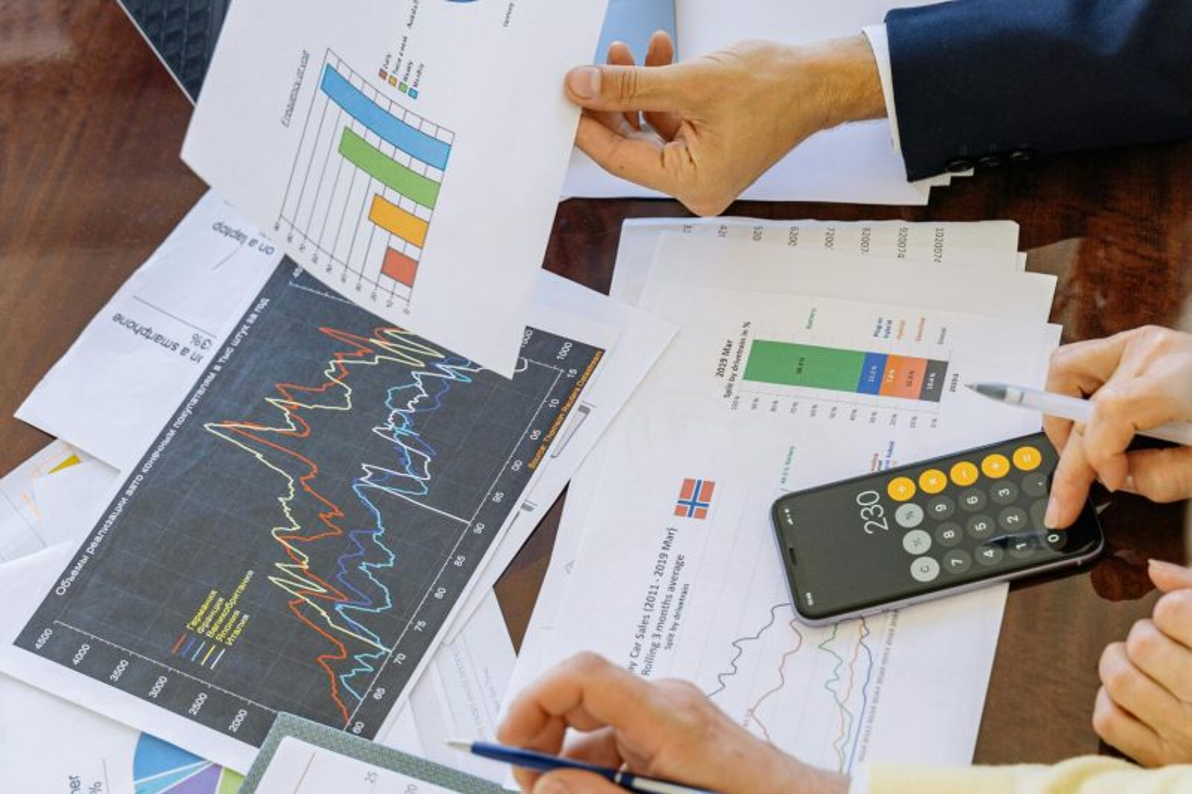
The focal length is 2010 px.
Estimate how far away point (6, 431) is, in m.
1.010
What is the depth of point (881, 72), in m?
1.006
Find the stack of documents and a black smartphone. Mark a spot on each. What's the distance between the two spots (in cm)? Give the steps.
Stack of documents: pixel (778, 444), depth ~ 95.1 cm
Black smartphone: pixel (927, 531), depth ~ 90.7 cm
Difference across the image ~ 7.4 cm
Depth difference = 95.1 - 90.7 = 4.4 cm
Distance = sqrt(difference across the image**2 + depth difference**2) = sqrt(7.4**2 + 4.4**2) = 8.6 cm
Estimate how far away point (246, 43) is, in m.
0.866
